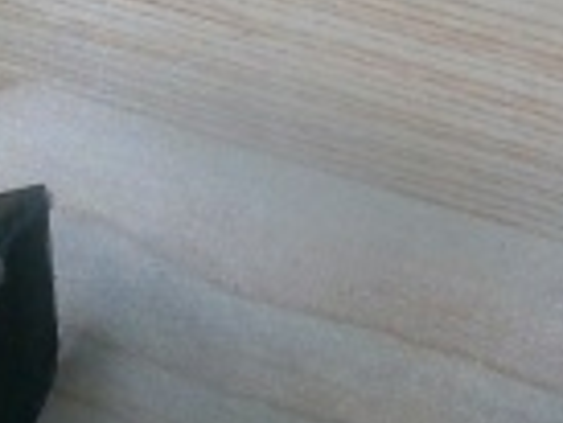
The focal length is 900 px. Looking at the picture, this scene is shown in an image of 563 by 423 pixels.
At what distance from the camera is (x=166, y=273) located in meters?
0.154

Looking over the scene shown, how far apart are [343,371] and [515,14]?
0.082 meters

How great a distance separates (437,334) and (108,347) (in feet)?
0.177

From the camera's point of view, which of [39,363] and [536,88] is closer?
[39,363]

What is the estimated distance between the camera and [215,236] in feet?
0.514

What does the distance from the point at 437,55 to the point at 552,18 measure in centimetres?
2.5

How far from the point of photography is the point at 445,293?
0.489ft

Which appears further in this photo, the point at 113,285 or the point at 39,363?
the point at 113,285

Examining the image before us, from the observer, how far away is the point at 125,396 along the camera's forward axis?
0.470 feet

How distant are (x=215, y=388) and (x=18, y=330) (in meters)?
0.056

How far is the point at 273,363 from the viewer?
0.145 metres

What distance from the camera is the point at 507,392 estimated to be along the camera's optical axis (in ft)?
0.461

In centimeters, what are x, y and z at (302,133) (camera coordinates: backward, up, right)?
(-16.6, 1.5, 0.4)

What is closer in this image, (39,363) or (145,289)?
(39,363)

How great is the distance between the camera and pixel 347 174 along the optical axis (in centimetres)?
16.1

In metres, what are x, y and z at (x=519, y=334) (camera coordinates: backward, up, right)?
(-0.145, -0.020, 0.039)

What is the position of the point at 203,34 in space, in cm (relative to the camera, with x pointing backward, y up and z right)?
(-17.9, 3.5, -1.6)

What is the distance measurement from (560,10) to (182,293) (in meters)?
0.094

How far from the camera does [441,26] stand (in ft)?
0.581

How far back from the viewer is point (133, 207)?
0.527ft
